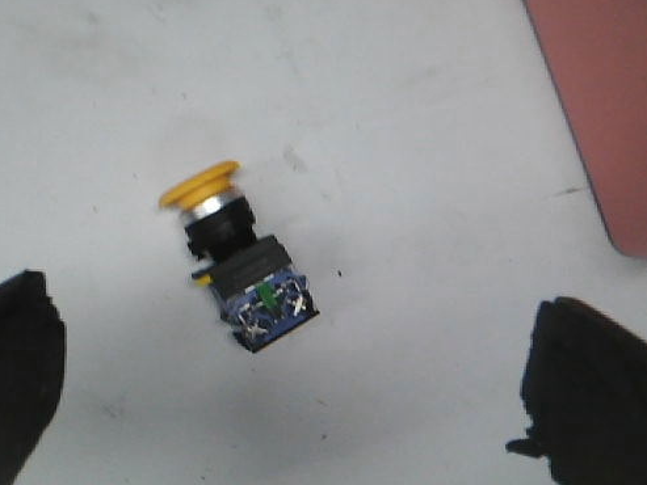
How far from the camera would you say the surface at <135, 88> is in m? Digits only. 0.288
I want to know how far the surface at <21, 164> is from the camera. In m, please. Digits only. 0.273
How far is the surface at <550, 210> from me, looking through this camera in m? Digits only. 0.331
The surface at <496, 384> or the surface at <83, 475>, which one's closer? surface at <83, 475>
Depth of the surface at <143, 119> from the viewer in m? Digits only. 0.287
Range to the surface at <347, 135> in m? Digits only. 0.310
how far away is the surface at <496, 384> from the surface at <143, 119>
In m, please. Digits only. 0.205
